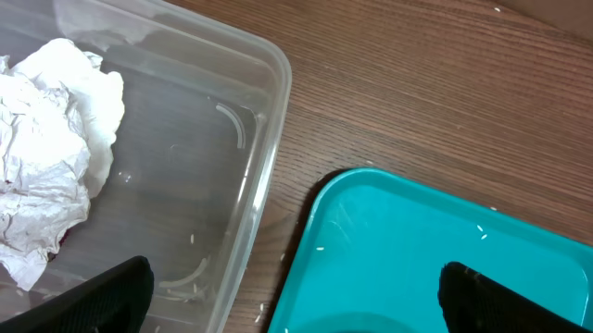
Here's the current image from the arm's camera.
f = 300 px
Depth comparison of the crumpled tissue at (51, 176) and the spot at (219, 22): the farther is the spot at (219, 22).
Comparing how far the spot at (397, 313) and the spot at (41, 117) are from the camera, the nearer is the spot at (41, 117).
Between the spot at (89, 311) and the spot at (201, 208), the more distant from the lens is the spot at (201, 208).
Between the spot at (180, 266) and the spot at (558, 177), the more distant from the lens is the spot at (558, 177).
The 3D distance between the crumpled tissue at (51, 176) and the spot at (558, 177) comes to 419 mm.
